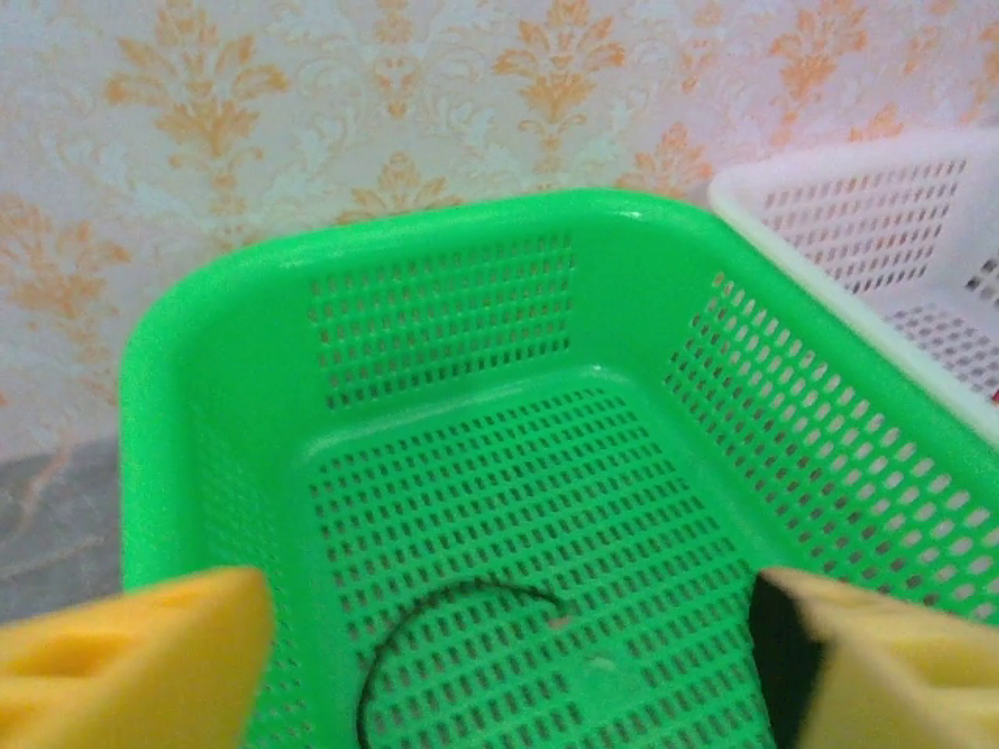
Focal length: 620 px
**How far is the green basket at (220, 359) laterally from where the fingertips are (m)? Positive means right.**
-0.108

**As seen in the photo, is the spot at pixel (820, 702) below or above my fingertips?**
below

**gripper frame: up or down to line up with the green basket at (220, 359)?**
down

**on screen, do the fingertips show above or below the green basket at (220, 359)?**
below

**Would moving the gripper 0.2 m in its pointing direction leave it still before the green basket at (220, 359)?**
no

